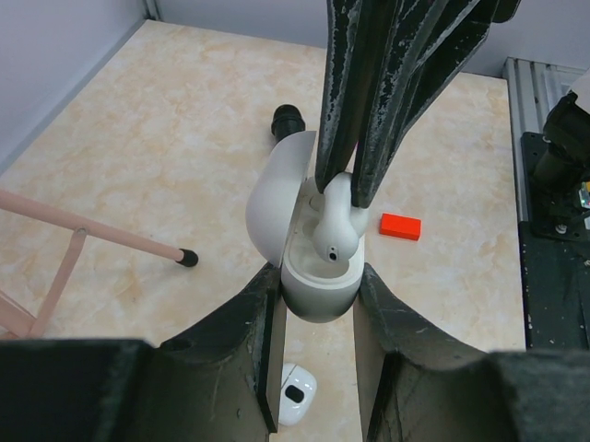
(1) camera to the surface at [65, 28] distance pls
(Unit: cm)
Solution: 66.9 cm, roughly.
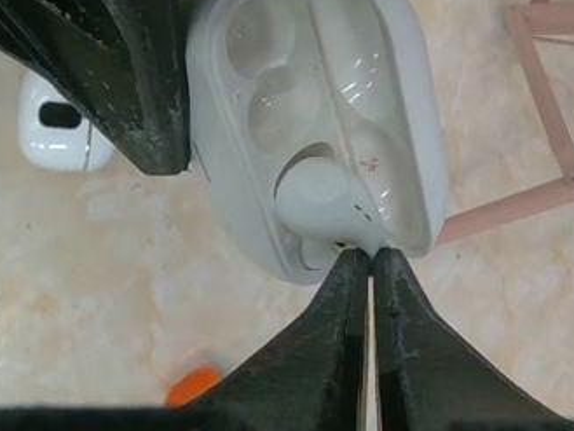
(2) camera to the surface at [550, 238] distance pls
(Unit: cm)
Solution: 52.9 cm, roughly.
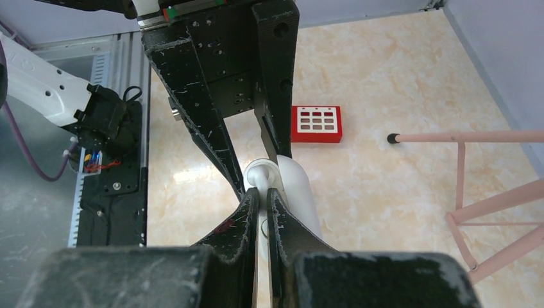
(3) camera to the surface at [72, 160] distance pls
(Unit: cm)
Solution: 53.2 cm, roughly.
